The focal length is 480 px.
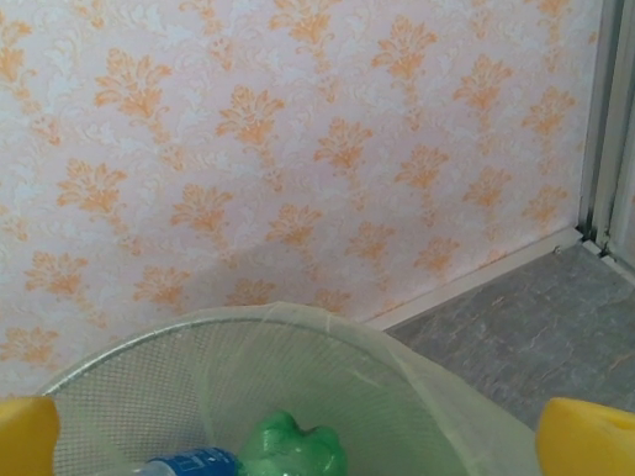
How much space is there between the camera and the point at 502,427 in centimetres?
17.0

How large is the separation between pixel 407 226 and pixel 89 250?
0.321m

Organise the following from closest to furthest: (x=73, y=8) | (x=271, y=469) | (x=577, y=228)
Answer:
1. (x=271, y=469)
2. (x=73, y=8)
3. (x=577, y=228)

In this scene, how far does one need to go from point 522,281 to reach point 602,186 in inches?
5.51

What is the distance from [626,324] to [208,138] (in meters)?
0.443

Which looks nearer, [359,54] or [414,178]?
[359,54]

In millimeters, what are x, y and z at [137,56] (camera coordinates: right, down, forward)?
(-131, -132, 344)

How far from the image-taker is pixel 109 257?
43.1cm

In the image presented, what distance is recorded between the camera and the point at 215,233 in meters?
0.455

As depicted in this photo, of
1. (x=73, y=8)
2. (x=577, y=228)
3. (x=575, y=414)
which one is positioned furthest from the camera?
(x=577, y=228)

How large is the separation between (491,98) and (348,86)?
15.0cm

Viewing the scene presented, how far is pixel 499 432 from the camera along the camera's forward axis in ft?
0.539

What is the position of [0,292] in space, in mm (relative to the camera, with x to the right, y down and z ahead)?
(-282, 49, 415)

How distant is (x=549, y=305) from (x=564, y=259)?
0.235 feet

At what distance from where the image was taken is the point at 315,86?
40.3cm

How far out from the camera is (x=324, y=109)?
1.370 feet

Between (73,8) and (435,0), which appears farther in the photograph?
(435,0)

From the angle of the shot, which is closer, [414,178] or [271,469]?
[271,469]

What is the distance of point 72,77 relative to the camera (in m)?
0.336

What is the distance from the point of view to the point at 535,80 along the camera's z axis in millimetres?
472

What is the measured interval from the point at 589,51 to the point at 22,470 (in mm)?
547

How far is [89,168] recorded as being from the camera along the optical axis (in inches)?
14.91

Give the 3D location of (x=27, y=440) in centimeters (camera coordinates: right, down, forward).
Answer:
(-5.1, 3.5, 8.1)
